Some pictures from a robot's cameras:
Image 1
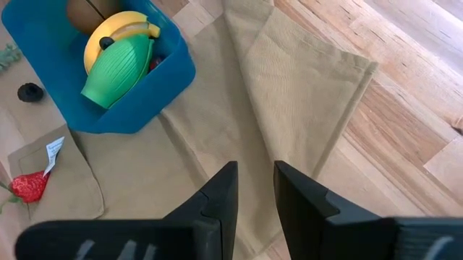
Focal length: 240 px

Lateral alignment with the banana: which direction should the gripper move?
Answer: Left
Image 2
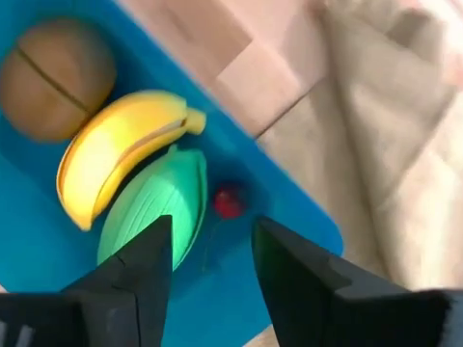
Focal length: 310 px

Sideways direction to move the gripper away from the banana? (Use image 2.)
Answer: Right
